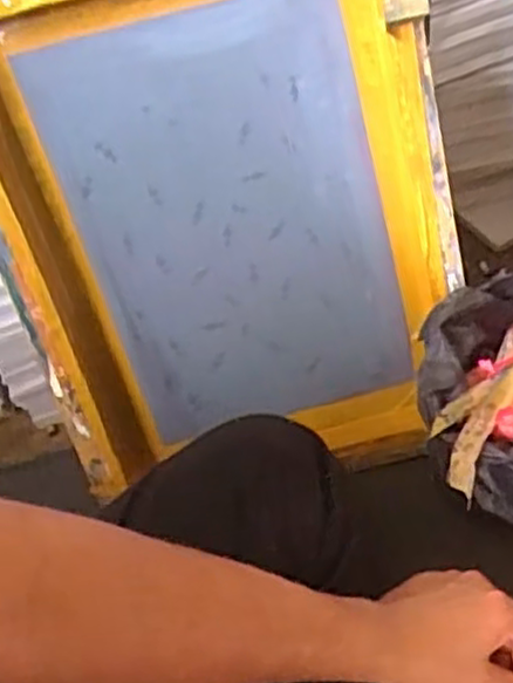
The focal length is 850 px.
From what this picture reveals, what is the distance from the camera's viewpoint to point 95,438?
0.72 m

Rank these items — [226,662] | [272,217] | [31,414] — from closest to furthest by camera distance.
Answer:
1. [226,662]
2. [272,217]
3. [31,414]

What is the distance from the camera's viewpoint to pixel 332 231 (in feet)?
2.31

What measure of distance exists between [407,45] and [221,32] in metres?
0.13

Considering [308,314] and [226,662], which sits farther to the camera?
[308,314]

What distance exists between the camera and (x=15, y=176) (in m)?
0.65

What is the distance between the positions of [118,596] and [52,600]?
0.04m

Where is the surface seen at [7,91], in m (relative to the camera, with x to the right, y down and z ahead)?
(-0.173, -0.175, 0.639)

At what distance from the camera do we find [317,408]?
29.60 inches

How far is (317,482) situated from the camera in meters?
0.61

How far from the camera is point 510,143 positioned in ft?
3.50

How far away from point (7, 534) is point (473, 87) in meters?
0.81

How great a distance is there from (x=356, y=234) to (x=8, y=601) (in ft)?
1.38

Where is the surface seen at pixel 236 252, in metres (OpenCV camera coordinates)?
(-0.015, -0.071, 0.704)

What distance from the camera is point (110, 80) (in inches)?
25.02

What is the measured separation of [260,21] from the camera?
63.3cm

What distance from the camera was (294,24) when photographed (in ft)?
2.09

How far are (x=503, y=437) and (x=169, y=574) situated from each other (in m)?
0.28

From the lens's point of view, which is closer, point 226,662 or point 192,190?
point 226,662

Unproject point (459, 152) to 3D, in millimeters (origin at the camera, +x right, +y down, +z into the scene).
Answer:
(261, -240, 1083)

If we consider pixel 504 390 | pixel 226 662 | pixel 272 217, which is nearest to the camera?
pixel 226 662

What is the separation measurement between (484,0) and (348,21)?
1.305 feet

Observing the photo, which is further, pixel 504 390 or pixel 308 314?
pixel 308 314
